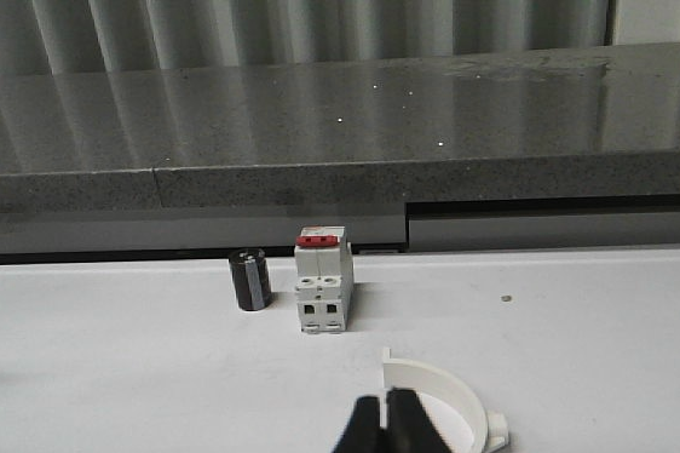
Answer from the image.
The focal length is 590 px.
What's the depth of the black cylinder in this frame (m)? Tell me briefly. Roughly 0.487 m from the viewpoint.
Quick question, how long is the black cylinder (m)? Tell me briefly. Best guess, 0.052 m.
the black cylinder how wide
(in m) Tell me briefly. About 0.027 m, judging by the image.
